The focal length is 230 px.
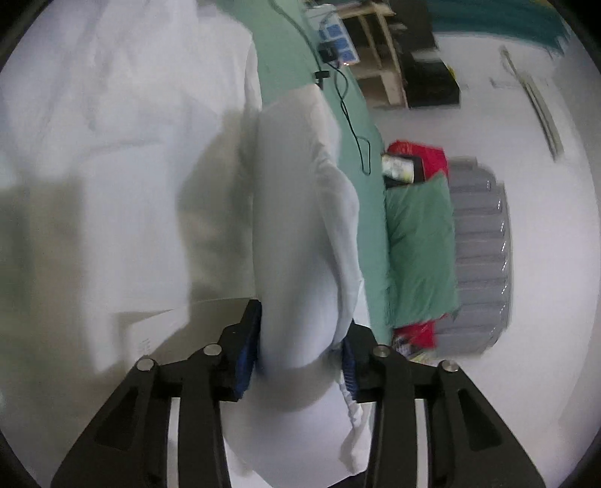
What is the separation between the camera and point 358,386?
6.5cm

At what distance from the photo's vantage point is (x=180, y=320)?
0.300ft

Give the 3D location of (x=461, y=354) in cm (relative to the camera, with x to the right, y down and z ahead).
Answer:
(121.8, 78.6, 127.3)

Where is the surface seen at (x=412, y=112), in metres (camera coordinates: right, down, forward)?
(0.921, -1.096, 1.451)

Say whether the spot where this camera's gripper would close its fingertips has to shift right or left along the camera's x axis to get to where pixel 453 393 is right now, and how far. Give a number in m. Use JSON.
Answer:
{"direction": "right", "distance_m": 0.046}

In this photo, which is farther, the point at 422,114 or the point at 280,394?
the point at 422,114

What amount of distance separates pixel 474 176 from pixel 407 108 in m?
0.71

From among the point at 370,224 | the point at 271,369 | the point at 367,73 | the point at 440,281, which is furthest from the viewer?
the point at 367,73

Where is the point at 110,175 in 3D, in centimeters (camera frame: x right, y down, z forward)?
(-7.5, -3.0, 6.7)

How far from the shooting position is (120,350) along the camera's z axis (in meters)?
0.07

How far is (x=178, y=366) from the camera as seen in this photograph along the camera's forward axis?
68 mm

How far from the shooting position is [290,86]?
227 millimetres

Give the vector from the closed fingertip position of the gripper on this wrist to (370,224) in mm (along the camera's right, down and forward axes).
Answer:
(179, -96, 425)

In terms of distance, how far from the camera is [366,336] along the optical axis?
91 millimetres

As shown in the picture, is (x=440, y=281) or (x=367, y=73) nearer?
(x=440, y=281)

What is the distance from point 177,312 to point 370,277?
1.552ft

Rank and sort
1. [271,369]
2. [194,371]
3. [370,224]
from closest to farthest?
[194,371] → [271,369] → [370,224]

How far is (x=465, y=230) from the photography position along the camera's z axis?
4.285 feet

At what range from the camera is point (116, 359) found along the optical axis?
62mm

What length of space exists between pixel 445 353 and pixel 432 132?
1.68 m

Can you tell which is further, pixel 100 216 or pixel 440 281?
pixel 440 281

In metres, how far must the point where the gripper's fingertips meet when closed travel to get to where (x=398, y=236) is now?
0.94

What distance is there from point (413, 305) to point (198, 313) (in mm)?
969

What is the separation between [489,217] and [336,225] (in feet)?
5.73

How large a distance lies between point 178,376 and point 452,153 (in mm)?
1902

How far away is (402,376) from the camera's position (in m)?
0.06

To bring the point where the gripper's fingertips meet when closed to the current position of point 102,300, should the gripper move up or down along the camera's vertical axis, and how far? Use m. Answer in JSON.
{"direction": "up", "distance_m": 0.018}
